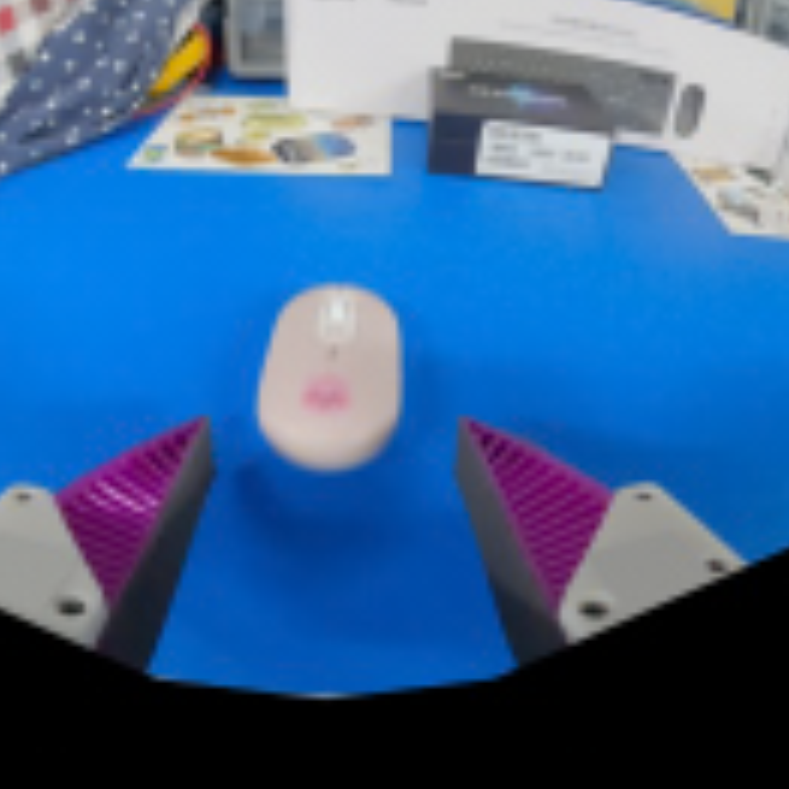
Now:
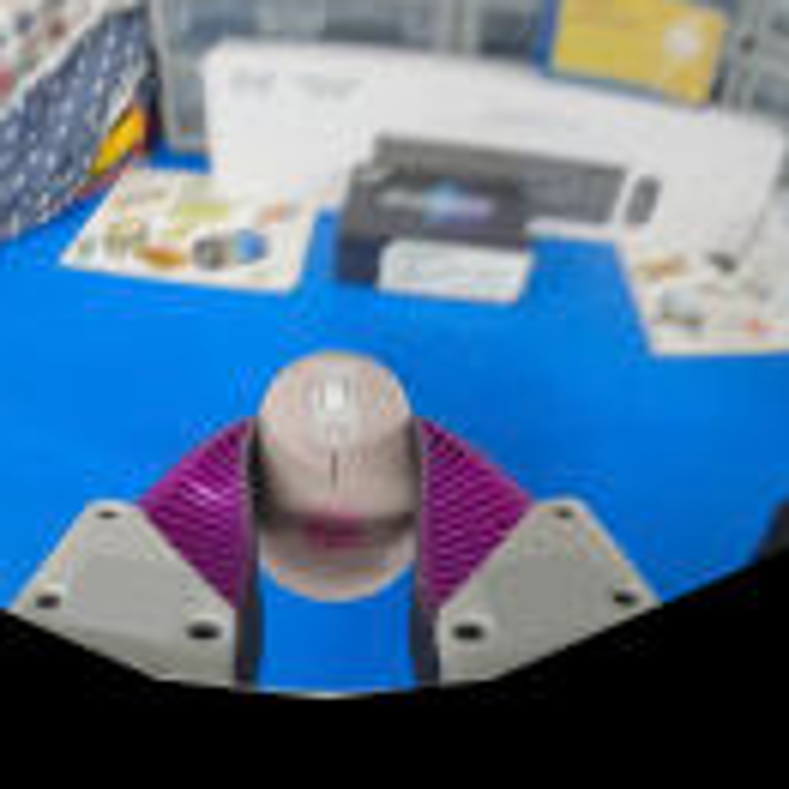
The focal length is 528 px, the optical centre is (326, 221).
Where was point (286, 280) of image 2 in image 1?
[379, 168]
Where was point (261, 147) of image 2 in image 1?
[338, 55]
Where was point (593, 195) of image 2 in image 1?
[648, 101]
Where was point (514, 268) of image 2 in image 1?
[598, 150]
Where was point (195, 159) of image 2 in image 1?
[258, 83]
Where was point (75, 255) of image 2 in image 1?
[143, 159]
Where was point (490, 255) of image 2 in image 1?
[577, 137]
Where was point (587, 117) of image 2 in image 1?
[638, 26]
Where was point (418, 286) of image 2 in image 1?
[511, 169]
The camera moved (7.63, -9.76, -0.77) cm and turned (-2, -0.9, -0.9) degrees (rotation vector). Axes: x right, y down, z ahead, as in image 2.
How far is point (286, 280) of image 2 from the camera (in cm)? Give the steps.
Match in image 1: (379, 168)
Lens distortion: small
Without the rotation = (379, 168) rotated by (2, 0.9, 0.9) degrees = (389, 150)
Disparity in y = 150 − 280 = -130 px
Pixels from centre = 150 − 221 = -71 px
Depth = (focal length × move down − pixels from centre × move ahead) / disparity = (528 × (-9.76) − (-71) × (-0.77)) / (-130) = (-5153.28 − 54.67) / (-130) = -5207.95 / (-130) = 40.1 cm
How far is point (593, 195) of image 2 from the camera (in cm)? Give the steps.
Match in image 1: (648, 101)
Lens distortion: too large to triangulate
Depth ≈ 41.6 cm
